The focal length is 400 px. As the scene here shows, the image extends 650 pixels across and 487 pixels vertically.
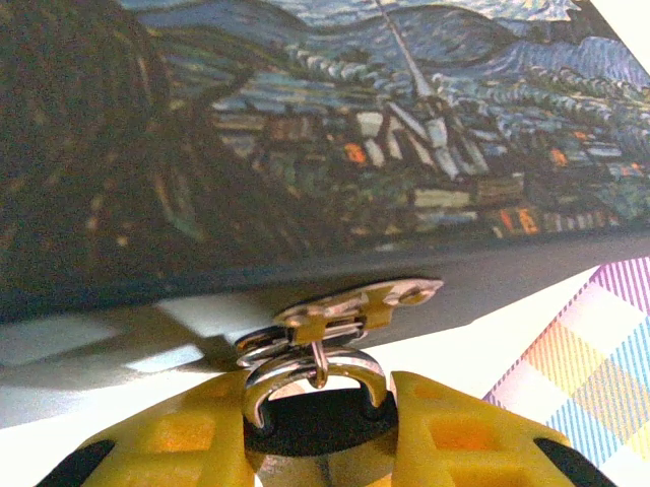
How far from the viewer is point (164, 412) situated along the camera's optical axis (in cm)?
7.2

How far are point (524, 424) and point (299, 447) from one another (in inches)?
1.53

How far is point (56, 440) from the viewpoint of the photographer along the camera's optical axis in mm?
252

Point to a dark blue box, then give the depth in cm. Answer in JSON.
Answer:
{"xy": [305, 133], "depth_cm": 5.7}

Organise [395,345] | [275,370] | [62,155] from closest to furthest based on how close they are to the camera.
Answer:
[62,155]
[275,370]
[395,345]

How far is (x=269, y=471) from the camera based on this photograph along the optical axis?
0.073 m

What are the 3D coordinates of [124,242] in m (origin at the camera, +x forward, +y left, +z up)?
(0.045, 0.022, 0.000)

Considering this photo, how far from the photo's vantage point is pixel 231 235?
49 mm

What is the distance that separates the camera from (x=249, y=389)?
0.234 feet

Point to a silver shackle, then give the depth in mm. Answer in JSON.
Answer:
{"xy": [305, 368], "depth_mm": 71}

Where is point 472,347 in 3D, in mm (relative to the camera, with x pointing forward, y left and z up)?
(526, -203, -136)

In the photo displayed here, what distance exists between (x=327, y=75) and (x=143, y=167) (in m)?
0.032

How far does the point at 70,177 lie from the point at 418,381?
7.2 centimetres

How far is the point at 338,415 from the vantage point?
74 millimetres

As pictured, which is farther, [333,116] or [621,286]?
[621,286]

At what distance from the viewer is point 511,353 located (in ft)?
2.045

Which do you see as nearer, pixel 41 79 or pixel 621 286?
pixel 41 79

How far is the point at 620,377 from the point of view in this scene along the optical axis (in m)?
0.606

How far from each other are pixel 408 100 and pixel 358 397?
0.054 metres
